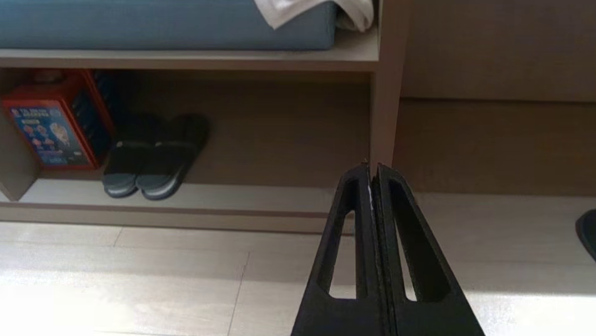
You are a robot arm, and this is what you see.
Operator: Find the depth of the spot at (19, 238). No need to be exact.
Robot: About 38in
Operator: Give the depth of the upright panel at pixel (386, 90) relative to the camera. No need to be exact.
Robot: About 25in
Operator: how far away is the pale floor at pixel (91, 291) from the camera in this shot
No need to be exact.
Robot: About 34in
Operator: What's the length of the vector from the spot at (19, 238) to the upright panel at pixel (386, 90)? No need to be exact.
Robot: About 35in
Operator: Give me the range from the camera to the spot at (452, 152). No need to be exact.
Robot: About 42in
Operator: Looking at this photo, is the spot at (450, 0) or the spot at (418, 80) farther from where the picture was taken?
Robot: The spot at (418, 80)
